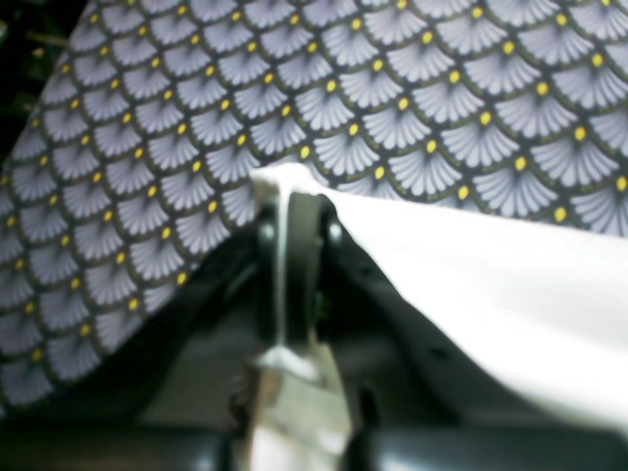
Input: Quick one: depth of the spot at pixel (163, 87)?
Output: ~0.211 meters
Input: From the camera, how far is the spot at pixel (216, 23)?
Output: ~0.219 meters
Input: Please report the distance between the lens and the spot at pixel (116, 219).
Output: ~0.191 meters
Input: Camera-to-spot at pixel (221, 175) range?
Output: ~0.189 meters
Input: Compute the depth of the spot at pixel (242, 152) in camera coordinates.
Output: ~0.190 meters
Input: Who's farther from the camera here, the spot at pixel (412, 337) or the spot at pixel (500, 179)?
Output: the spot at pixel (500, 179)
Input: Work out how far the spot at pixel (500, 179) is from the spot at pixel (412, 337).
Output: ~0.130 meters
